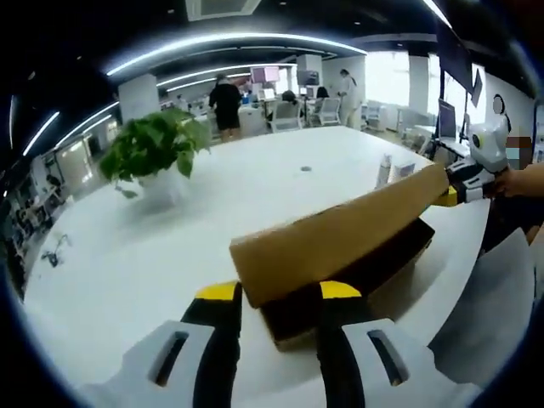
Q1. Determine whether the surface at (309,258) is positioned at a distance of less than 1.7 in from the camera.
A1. No

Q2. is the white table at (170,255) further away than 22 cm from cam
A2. Yes

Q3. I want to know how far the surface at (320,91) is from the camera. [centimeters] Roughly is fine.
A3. It's roughly 289 cm from the lens.

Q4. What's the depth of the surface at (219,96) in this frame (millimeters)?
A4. It's roughly 2260 mm from the lens.

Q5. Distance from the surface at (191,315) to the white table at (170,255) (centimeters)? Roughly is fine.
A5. It's about 34 cm.

